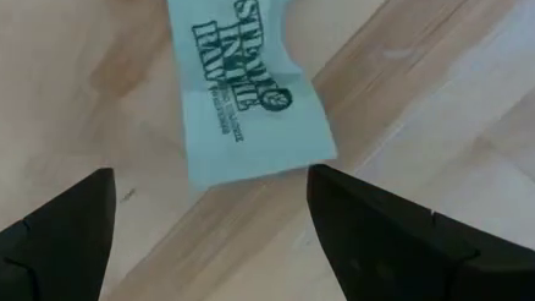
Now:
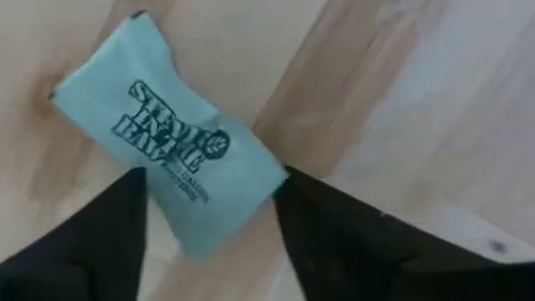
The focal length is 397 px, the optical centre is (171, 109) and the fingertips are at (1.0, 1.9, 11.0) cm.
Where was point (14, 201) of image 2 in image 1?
[73, 83]
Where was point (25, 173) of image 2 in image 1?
[93, 54]
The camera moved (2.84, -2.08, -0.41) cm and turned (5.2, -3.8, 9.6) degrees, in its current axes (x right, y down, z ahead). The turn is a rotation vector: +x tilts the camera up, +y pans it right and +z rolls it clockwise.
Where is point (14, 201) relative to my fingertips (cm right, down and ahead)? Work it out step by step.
Match in image 1: (73, 83)
Lens distortion: small
With the camera's turn undone = (73, 83) rotated by (-5.2, 3.8, -9.6) degrees = (101, 133)
Parallax in x = 101 - 14 = 87 px
Pixels from centre = 101 - 171 = -70 px
Depth = (focal length * move right - pixels from centre * move ahead) / parallax = (397 * 2.84 - (-70) * (-0.41)) / 87 = (1127.48 - 28.7) / 87 = 1098.78 / 87 = 12.6 cm
Right of the camera = (x - centre x) * depth / focal length = (14 - 171) * 12.6 / 397 = -5.0 cm
Down from the camera = (y - centre y) * depth / focal length = (201 - 109) * 12.6 / 397 = 2.9 cm
Offset = (right, down, depth) - fingertips = (-5.0, 2.9, 12.6) - (1.0, 1.9, 11.0) = (-6.0, 1.0, 1.6) cm
If I closed now, would that point be between the fingertips? no
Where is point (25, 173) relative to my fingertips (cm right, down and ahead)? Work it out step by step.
Match in image 1: (93, 54)
Lens distortion: small
With the camera's turn undone = (93, 54) rotated by (-5.2, 3.8, -9.6) degrees = (115, 102)
Parallax in x = 115 - 25 = 90 px
Pixels from centre = 115 - 171 = -56 px
Depth = (focal length * move right - pixels from centre * move ahead) / parallax = (397 * 2.84 - (-56) * (-0.41)) / 90 = (1127.48 - 22.96) / 90 = 1104.52 / 90 = 12.3 cm
Right of the camera = (x - centre x) * depth / focal length = (25 - 171) * 12.3 / 397 = -4.5 cm
Down from the camera = (y - centre y) * depth / focal length = (173 - 109) * 12.3 / 397 = 2.0 cm
Offset = (right, down, depth) - fingertips = (-4.5, 2.0, 12.3) - (1.0, 1.9, 11.0) = (-5.5, 0.1, 1.3) cm
If I closed now, would that point be between the fingertips? no
